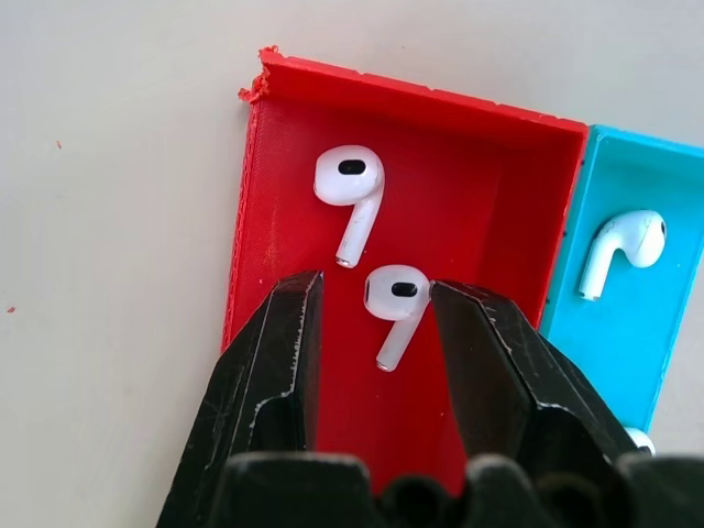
The range from the camera to the earbud at pixel (x=394, y=299) is 0.116 m.
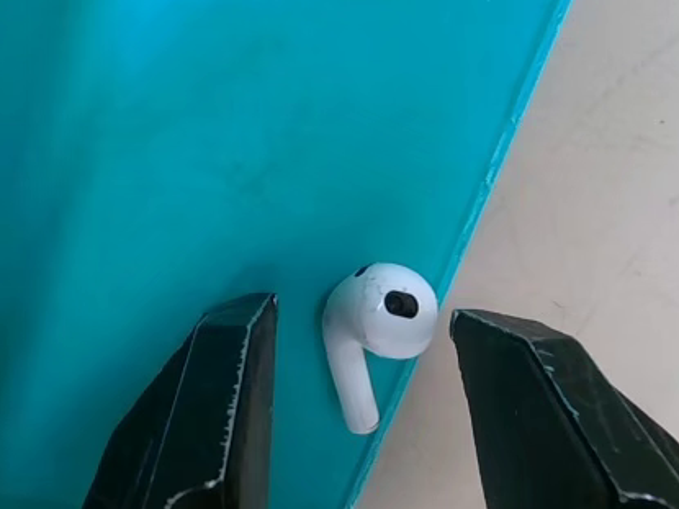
The range from the camera to the earbud at pixel (x=373, y=324) is 0.099 m.
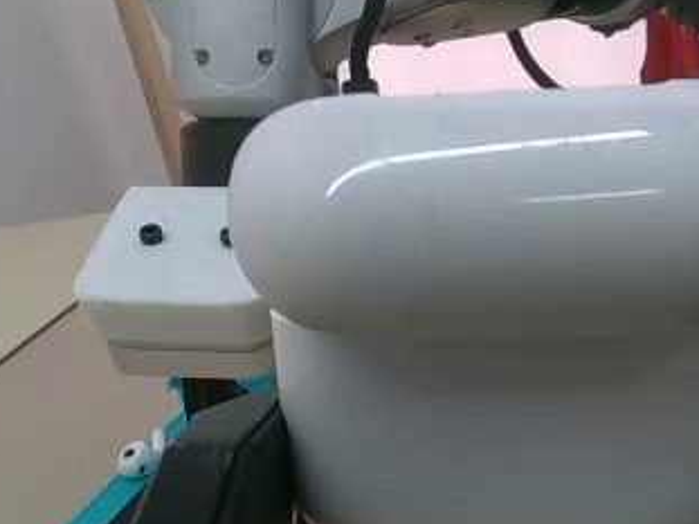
The range from the camera to the case at pixel (x=522, y=347) is 0.081 m.
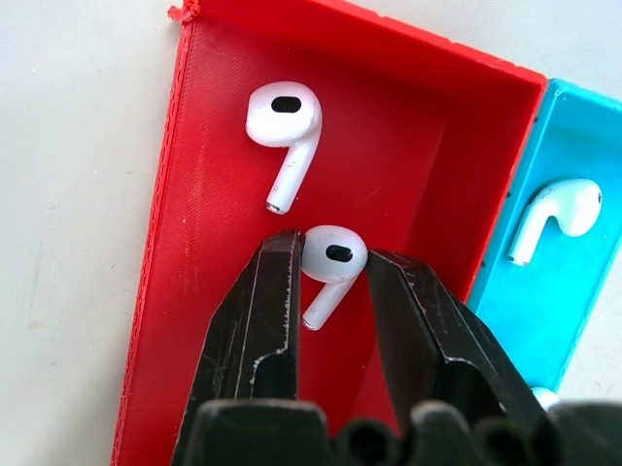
The range from the camera to point (x=135, y=245) is 0.103 m.
